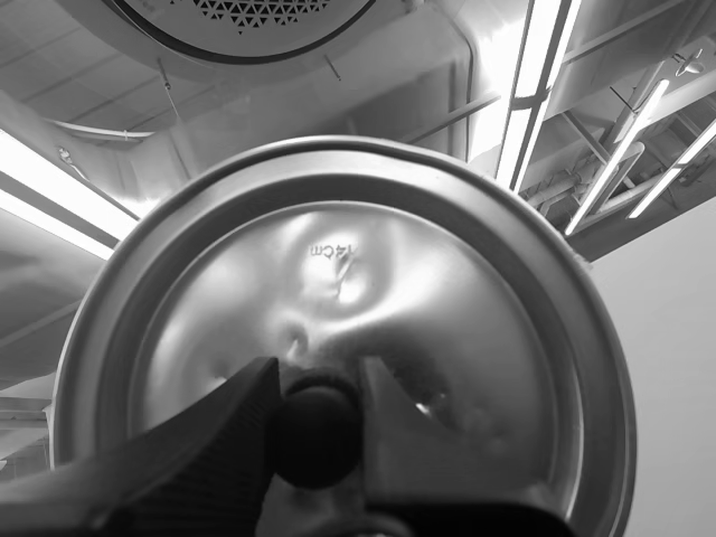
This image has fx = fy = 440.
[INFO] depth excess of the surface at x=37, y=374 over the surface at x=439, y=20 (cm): 88
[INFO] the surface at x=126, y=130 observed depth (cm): 163
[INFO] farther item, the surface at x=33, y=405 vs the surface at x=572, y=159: surface at x=572, y=159
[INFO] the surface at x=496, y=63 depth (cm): 194
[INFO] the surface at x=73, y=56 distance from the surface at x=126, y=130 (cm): 32
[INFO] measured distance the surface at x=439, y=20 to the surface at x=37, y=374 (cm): 289
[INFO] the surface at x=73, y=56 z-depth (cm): 135
